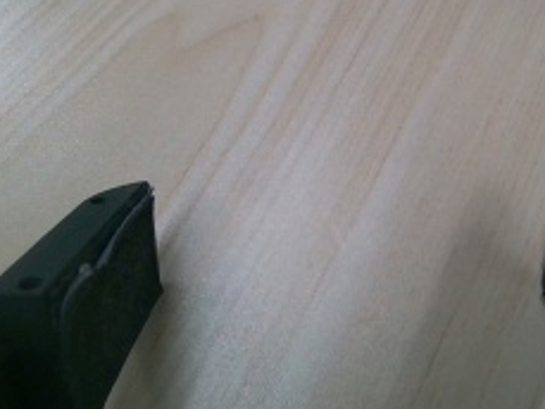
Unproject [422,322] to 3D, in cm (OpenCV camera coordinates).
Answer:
(2.9, 2.3, 10.0)

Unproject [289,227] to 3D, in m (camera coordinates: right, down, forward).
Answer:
(0.004, 0.005, 0.110)

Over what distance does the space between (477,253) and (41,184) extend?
0.096 m

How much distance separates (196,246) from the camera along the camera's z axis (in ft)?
0.358

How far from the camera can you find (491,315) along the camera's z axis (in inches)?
3.91

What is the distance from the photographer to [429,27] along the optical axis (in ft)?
0.437

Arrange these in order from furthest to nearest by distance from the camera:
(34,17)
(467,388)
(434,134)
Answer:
(34,17) > (434,134) > (467,388)

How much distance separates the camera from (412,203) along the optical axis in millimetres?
111

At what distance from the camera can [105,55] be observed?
0.134 meters

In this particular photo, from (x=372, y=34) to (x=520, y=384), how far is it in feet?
0.293

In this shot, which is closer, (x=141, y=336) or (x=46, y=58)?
(x=141, y=336)

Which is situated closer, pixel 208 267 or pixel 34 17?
pixel 208 267

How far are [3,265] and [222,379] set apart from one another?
5.2 cm

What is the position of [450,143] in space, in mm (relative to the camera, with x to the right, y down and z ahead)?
(41, -14, 117)

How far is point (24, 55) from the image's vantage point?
0.135 metres

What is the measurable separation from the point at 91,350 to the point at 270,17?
0.100 meters

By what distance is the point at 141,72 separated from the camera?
131 mm

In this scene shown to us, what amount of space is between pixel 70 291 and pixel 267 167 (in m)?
0.060

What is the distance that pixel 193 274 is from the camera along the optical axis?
10.7 cm

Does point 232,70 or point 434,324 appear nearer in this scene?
point 434,324

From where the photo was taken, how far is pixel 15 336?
0.205 ft

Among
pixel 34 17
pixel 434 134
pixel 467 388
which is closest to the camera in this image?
pixel 467 388

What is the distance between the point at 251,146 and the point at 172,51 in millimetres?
37
